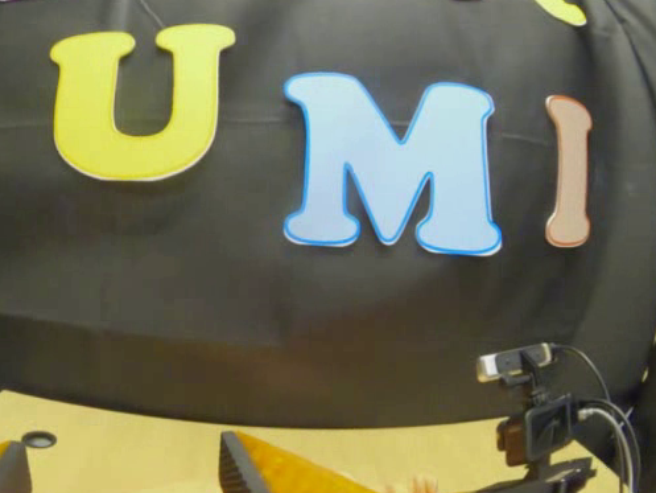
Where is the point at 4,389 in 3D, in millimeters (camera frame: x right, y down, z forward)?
(-611, 339, 611)

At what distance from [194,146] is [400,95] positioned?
0.408 meters

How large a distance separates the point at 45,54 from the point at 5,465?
0.908 m

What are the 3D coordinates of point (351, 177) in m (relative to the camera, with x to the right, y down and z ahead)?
(0.046, -0.130, 0.729)

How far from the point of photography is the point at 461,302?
79.3cm

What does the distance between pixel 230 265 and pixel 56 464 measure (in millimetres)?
467

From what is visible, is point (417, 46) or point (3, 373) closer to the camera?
point (3, 373)

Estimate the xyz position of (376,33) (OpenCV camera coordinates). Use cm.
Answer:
(14.8, -45.9, 75.5)

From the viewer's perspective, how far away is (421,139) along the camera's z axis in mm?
755

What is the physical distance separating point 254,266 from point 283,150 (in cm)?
23.2

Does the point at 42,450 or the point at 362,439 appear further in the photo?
the point at 362,439

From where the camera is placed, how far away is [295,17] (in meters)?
0.720

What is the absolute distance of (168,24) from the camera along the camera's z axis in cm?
70.4

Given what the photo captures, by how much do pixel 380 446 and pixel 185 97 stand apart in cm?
79.8

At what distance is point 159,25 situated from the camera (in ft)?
2.299

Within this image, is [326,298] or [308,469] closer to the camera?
[308,469]

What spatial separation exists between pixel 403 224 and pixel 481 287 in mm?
223

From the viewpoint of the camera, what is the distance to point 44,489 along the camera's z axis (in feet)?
1.264

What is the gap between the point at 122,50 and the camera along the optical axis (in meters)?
0.670

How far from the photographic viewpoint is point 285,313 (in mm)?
720

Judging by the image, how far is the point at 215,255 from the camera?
2.285 feet

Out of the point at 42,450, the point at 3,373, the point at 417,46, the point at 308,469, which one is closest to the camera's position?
the point at 308,469

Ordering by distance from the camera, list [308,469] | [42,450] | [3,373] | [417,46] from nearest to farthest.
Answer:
[308,469] → [42,450] → [3,373] → [417,46]
